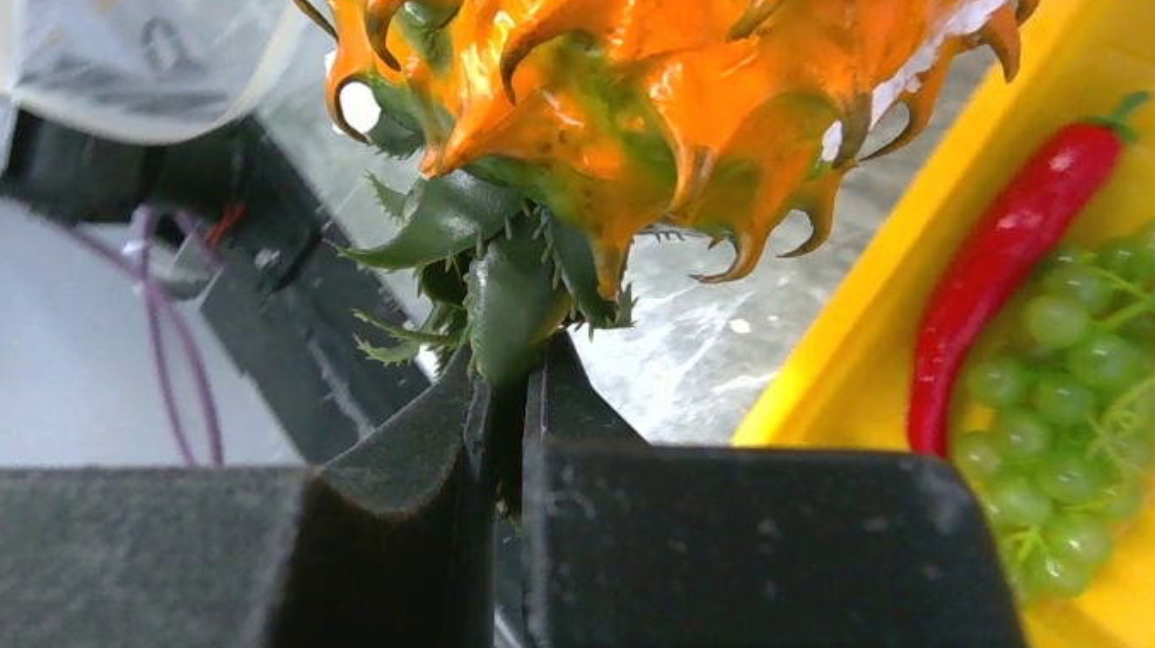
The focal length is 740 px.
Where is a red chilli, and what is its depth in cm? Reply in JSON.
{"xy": [1014, 243], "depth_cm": 26.7}
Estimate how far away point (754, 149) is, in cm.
9.1
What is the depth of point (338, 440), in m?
0.442
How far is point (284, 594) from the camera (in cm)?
3.1
